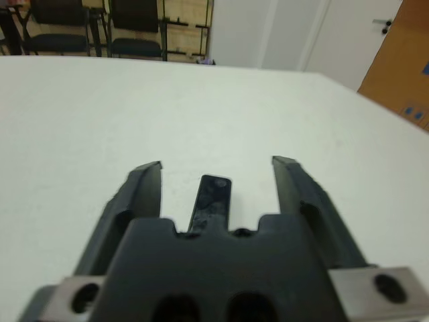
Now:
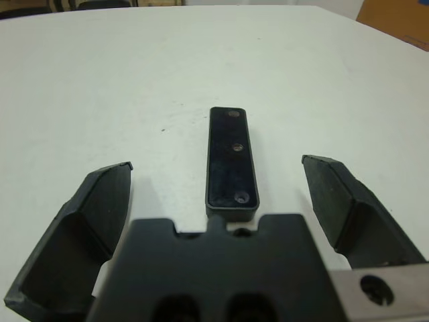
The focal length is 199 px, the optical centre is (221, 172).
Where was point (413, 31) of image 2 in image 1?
[416, 100]
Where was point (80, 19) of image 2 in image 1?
[111, 66]
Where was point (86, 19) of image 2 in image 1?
[117, 66]
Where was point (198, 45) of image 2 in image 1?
[207, 106]
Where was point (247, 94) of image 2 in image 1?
[240, 159]
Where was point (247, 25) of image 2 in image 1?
[255, 91]
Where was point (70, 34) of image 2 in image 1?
[100, 80]
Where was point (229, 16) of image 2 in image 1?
[241, 80]
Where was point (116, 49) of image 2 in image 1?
[137, 101]
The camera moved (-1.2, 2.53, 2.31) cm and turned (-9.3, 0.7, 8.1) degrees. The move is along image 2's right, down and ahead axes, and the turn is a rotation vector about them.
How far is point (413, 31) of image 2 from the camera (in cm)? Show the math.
In image 1: (416, 100)
Lens distortion: too large to triangulate
Estimated depth ≈ 117.7 cm
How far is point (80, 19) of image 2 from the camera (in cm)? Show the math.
In image 1: (111, 66)
Lens distortion: too large to triangulate
Estimated depth ≈ 34.4 cm
